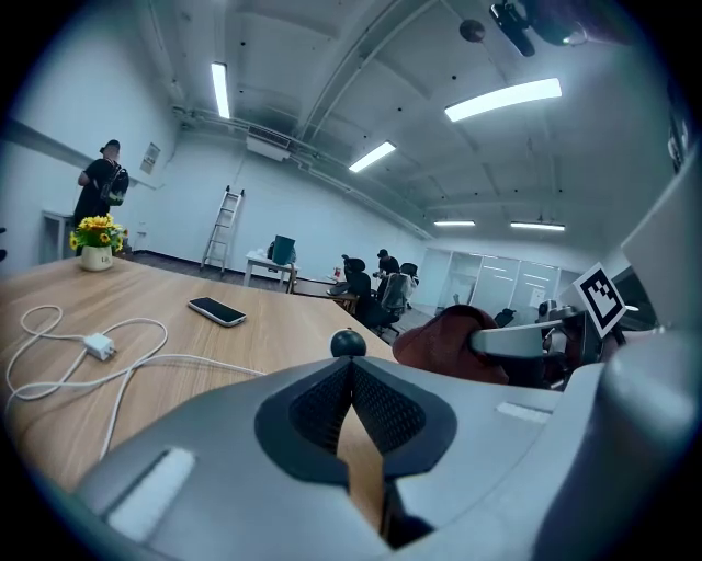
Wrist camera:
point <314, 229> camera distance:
4.1 meters.
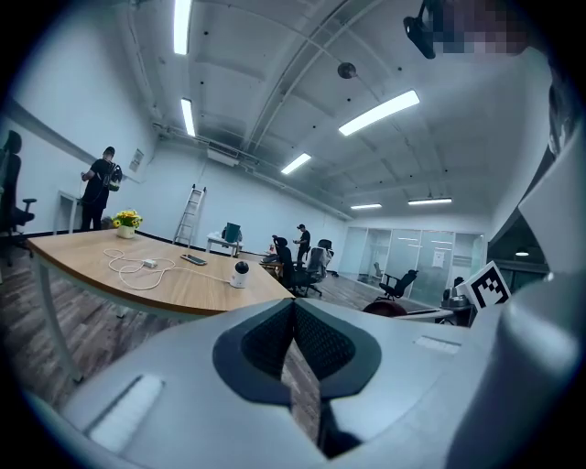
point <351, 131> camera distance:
1.8 meters.
